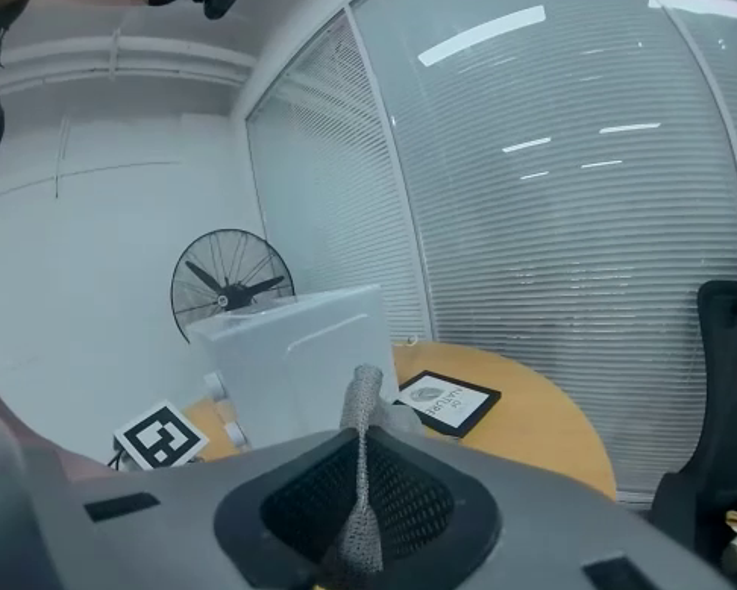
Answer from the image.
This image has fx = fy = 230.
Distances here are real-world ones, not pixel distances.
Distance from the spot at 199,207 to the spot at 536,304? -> 1874 mm
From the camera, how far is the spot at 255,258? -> 1137 mm
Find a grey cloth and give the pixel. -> 363,428
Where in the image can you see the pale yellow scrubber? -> I'd need a view that shows the pale yellow scrubber, and this one doesn't.
